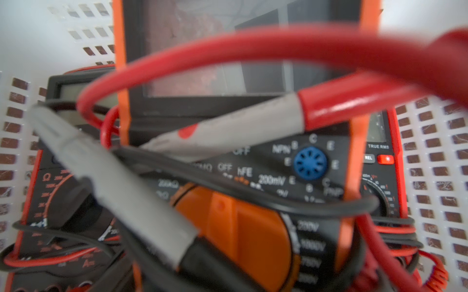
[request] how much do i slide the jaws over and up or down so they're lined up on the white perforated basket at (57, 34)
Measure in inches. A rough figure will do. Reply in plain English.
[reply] 5 inches to the left and 4 inches up to line up with the white perforated basket at (57, 34).
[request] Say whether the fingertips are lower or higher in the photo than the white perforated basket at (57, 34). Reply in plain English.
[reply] In the photo, the fingertips appear lower than the white perforated basket at (57, 34).
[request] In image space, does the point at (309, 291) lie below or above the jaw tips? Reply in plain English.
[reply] In the photo, the point at (309, 291) is below the jaw tips.
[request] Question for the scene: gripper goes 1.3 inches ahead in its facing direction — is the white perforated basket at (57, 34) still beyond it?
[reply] Yes
